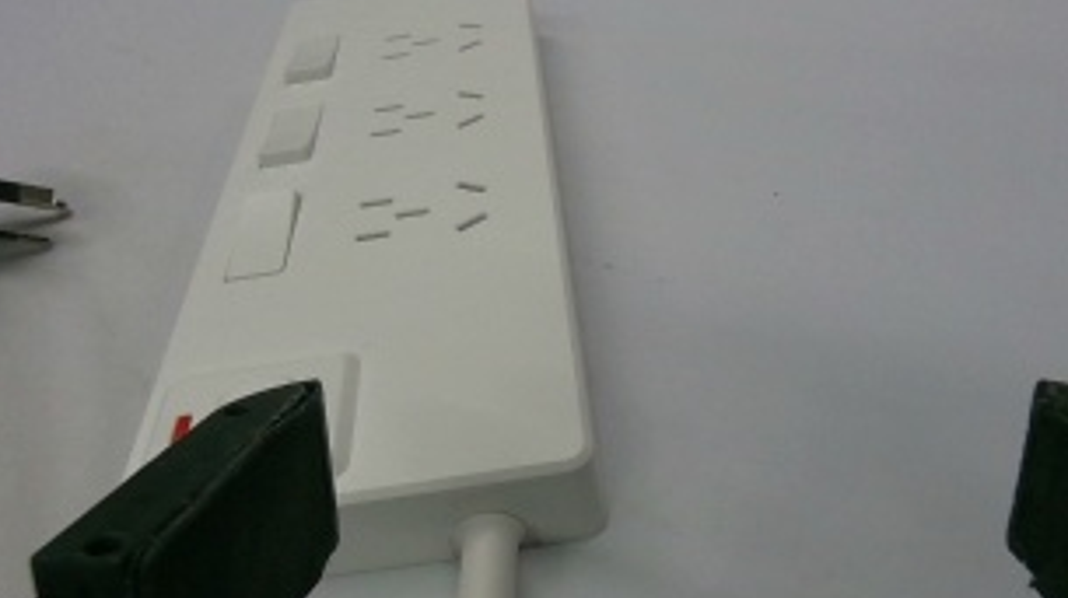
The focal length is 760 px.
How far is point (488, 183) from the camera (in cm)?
18.4
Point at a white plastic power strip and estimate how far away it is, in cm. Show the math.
Pixel: (383, 281)
Edge pixels: (182, 307), (564, 252)
Span in pixels = sqrt((564 - 182)^2 + (307 - 252)^2) = 386 px
Physical span: about 8.5 cm
Distance from the camera = focal length * physical span / span in pixels = 760 * 8.5 / 386 = 16.7 cm
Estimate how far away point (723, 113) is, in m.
0.24
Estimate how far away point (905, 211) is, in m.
0.20
